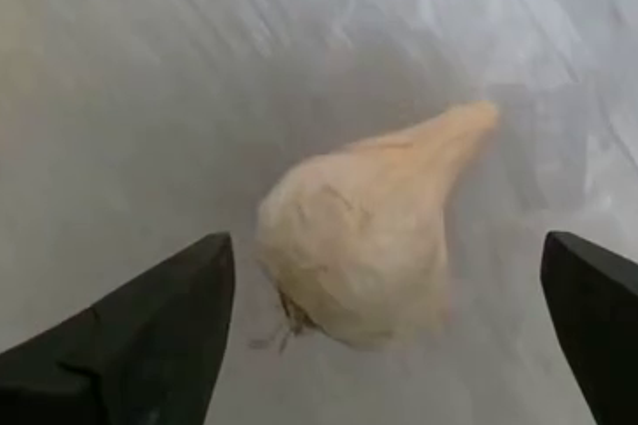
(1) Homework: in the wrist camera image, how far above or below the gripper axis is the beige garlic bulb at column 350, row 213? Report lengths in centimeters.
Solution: 0.7 centimeters up
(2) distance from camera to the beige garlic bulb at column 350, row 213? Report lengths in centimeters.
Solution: approximately 11.4 centimeters
